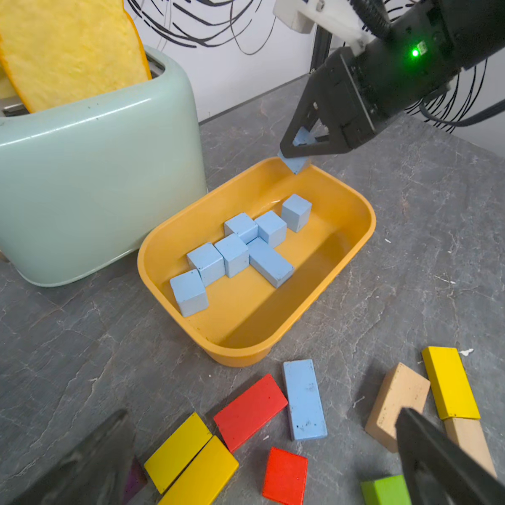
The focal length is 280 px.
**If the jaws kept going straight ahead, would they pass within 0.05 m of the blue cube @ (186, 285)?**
no

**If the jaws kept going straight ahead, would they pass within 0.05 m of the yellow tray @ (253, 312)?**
no

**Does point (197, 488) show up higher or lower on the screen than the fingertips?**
Point (197, 488) is lower in the photo.

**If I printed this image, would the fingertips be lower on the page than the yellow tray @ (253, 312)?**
Yes.

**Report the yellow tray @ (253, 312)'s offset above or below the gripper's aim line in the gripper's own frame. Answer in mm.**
Go 104 mm down.

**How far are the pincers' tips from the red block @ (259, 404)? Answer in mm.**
approx 166 mm

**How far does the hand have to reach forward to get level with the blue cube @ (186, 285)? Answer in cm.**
Around 18 cm to go.

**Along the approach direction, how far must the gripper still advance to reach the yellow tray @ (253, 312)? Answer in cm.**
It's 19 cm.

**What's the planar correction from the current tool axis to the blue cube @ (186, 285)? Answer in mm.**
Go 79 mm left and 68 mm down.

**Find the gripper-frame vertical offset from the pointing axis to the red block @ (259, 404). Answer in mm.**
Move the gripper 131 mm down.

